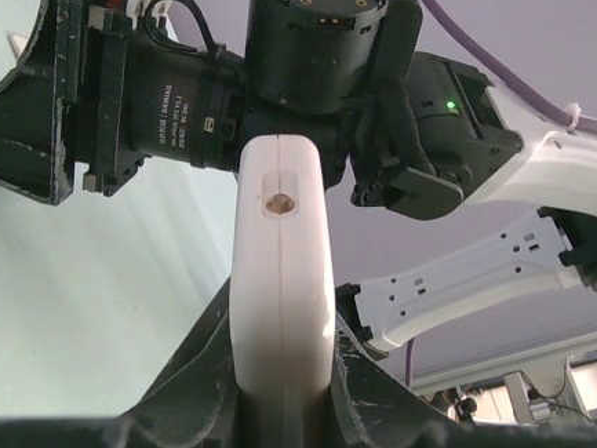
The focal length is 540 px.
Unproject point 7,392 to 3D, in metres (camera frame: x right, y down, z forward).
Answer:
(-0.152, 0.088, 0.276)

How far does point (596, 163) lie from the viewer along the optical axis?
13.05 inches

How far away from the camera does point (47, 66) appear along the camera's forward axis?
9.72 inches

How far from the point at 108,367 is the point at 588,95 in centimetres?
70.4

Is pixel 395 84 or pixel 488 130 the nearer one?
pixel 395 84

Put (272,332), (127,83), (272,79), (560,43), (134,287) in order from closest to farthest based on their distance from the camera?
(272,332)
(272,79)
(127,83)
(134,287)
(560,43)

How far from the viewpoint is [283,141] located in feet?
0.364

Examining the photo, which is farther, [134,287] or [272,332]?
[134,287]

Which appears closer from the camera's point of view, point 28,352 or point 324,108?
point 324,108

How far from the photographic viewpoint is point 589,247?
42.7 centimetres

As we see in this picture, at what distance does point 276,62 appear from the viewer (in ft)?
0.735

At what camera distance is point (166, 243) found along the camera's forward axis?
0.507 m

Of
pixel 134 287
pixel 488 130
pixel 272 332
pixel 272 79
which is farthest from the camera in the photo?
pixel 134 287

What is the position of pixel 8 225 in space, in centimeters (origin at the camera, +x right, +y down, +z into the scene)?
(-17.3, 0.1, 31.9)

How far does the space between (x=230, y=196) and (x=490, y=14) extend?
16.96 inches

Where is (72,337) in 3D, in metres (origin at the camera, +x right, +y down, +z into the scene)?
(-0.144, 0.072, 0.340)

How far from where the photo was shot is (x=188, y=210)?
0.577m

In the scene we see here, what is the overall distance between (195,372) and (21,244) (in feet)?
0.879

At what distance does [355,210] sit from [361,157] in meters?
0.563

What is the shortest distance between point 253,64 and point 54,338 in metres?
0.209

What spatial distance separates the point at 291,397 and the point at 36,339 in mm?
269

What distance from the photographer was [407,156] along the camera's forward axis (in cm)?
25.9

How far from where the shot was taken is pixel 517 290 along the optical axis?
1.538ft
